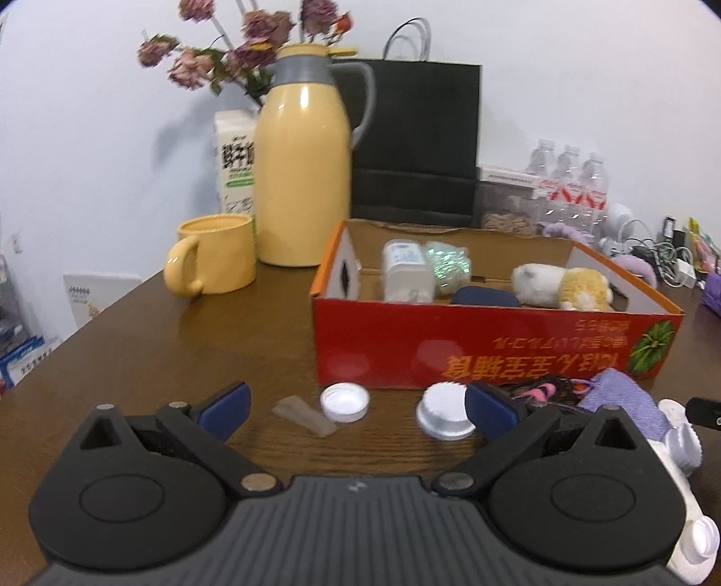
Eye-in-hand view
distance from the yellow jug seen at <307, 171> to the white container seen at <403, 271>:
213 millimetres.
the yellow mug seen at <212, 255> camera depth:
347 millimetres.
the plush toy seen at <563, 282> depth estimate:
311 millimetres.
